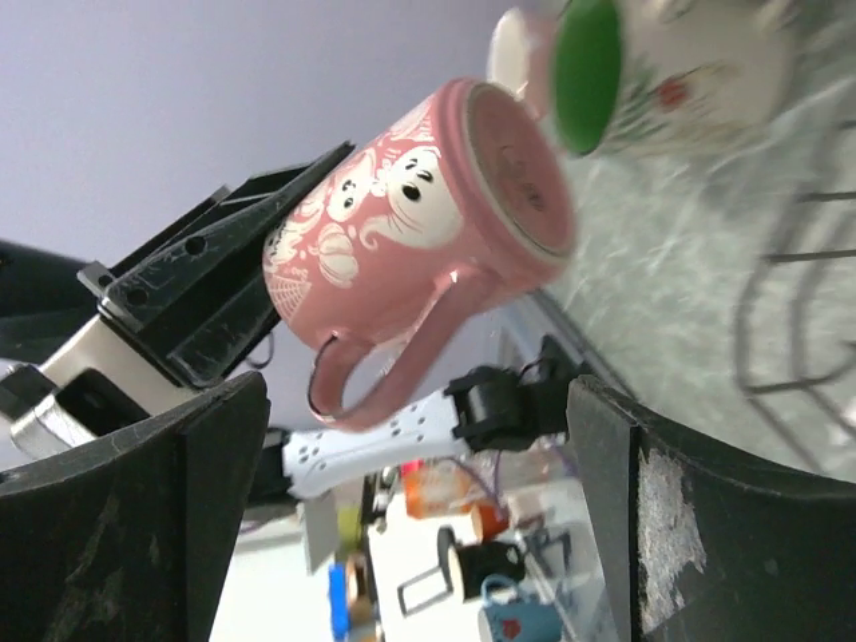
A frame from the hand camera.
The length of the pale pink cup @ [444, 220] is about 13.3 cm.
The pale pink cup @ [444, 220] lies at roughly 17.6 cm from the camera.
